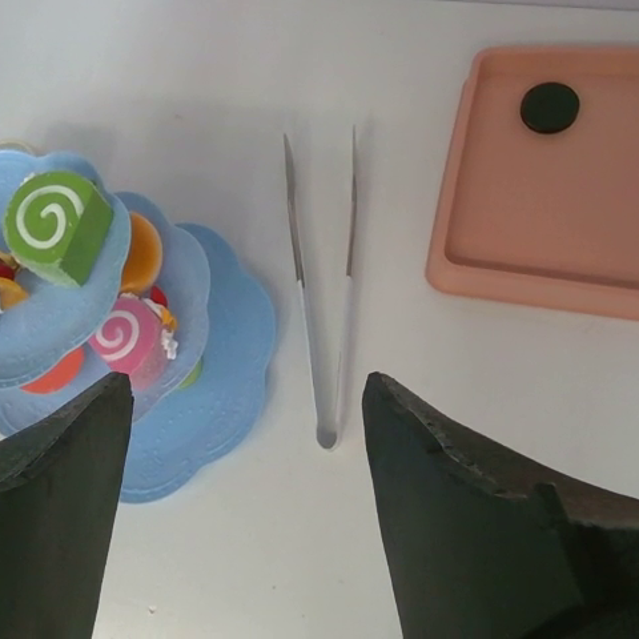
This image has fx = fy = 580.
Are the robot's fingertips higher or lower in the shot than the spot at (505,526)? Higher
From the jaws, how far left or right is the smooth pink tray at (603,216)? Right 0.287 meters
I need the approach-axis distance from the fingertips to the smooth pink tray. 0.274 meters
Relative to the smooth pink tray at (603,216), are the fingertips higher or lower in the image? Lower
